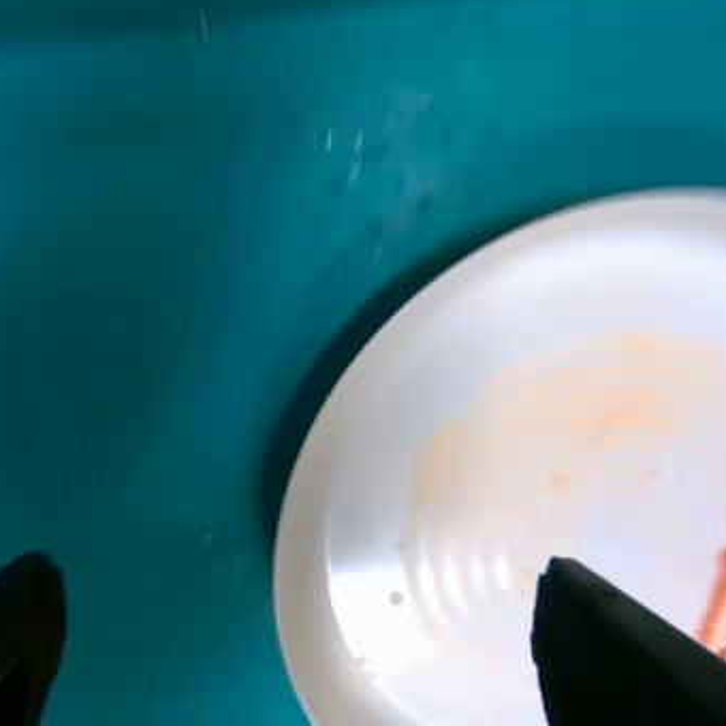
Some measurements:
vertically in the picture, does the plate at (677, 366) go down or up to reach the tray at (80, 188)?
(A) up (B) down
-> (A)
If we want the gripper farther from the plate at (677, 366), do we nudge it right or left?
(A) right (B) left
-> (B)
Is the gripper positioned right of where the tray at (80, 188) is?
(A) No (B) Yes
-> (B)
